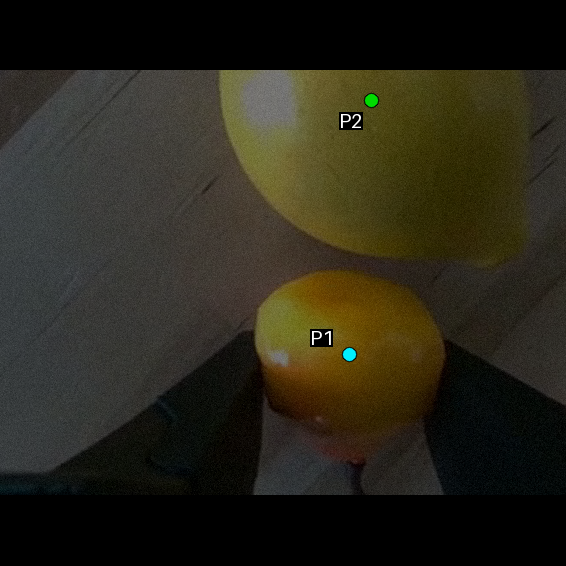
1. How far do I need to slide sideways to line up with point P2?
Right: 2 mm.
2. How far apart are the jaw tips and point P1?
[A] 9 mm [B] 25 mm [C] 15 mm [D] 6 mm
[B]
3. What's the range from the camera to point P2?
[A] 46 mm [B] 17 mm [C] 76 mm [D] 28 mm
[C]
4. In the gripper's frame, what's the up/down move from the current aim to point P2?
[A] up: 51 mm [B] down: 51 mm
[A]
